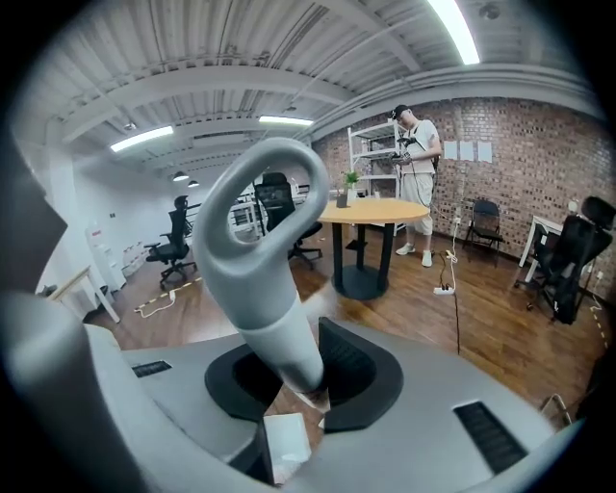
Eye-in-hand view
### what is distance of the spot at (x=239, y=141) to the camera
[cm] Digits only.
467.5

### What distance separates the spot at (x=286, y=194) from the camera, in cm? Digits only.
230.3

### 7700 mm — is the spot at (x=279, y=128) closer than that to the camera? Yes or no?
Yes.

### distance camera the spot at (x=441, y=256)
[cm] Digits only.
197.2

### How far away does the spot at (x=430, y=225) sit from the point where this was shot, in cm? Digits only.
175.3

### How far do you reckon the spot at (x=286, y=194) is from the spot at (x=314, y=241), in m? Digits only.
1.235

